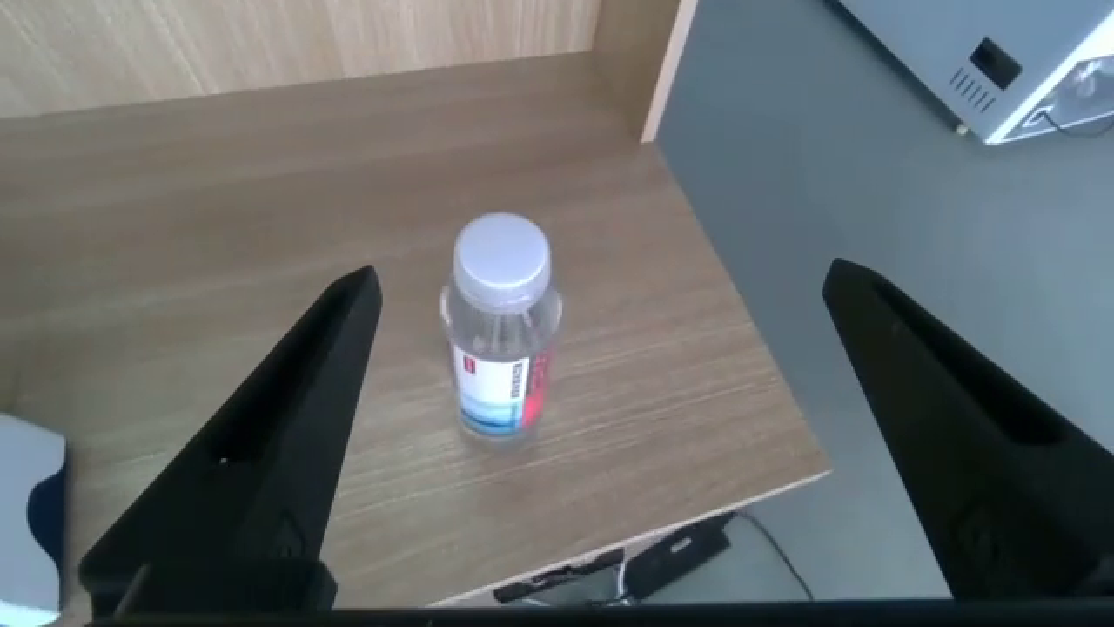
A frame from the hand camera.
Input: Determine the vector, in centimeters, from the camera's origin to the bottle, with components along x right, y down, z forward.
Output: (-2.3, -0.5, 22.8)
